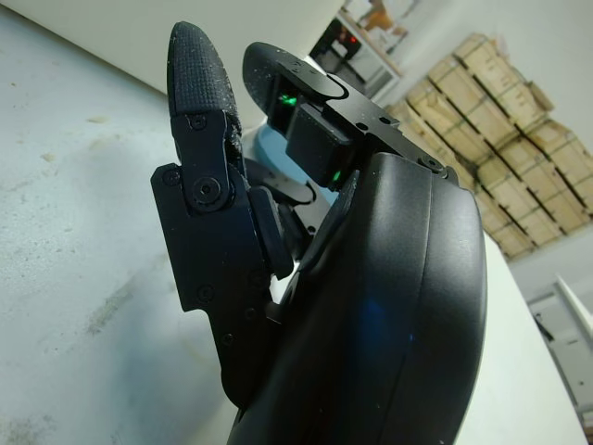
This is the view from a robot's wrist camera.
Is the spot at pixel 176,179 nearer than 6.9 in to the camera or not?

Yes.

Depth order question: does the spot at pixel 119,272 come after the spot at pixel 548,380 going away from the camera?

No.

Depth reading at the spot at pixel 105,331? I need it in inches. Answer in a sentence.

The depth at the spot at pixel 105,331 is 3.3 in.

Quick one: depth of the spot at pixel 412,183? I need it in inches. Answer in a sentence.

Relative to the camera, the spot at pixel 412,183 sits at a depth of 2.8 in.

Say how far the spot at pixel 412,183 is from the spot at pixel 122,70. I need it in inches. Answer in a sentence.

From the spot at pixel 412,183 to the spot at pixel 122,70 it is 6.7 in.

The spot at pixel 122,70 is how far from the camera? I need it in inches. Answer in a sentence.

The spot at pixel 122,70 lies at roughly 6.2 in from the camera.

